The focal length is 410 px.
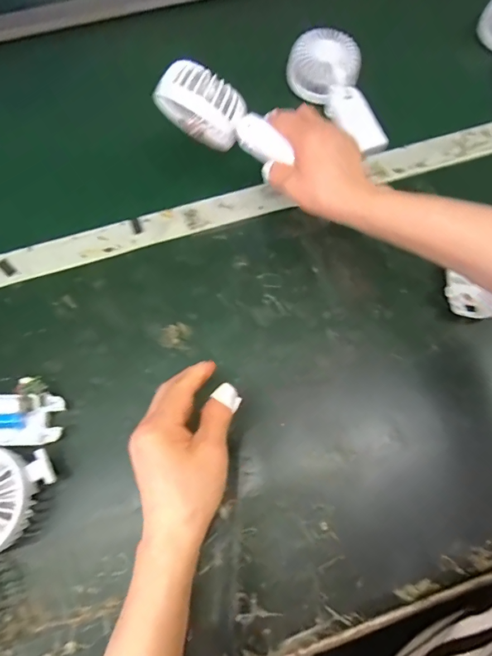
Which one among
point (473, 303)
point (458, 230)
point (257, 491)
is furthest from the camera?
point (473, 303)

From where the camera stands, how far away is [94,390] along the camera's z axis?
38.9cm

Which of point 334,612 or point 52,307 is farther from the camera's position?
point 52,307

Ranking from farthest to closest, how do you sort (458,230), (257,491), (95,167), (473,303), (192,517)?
(95,167) → (473,303) → (257,491) → (458,230) → (192,517)

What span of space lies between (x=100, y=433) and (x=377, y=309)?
299 mm

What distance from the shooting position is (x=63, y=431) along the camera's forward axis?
375 millimetres

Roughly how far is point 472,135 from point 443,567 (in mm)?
485

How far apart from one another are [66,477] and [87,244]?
0.24 m

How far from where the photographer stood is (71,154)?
24.40 inches

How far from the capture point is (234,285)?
42.9cm

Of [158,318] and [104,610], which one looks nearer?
[104,610]

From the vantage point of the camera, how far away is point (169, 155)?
0.62m

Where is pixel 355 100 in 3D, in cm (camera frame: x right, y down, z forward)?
(13.9, -28.7, 51.3)

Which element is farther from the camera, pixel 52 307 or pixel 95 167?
pixel 95 167

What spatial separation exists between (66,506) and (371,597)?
0.27 m

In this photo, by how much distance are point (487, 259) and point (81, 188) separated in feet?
1.88

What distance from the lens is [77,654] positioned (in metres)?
0.32

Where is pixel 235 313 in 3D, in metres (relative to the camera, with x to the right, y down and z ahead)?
(-0.011, -0.015, 0.418)

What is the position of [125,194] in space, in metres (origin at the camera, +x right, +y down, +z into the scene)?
(-0.192, -0.212, 0.647)

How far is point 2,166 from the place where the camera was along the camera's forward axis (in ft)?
1.96

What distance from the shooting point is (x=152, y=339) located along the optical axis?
40.8 centimetres

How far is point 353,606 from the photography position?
328 millimetres

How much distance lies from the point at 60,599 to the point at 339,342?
33.1 centimetres
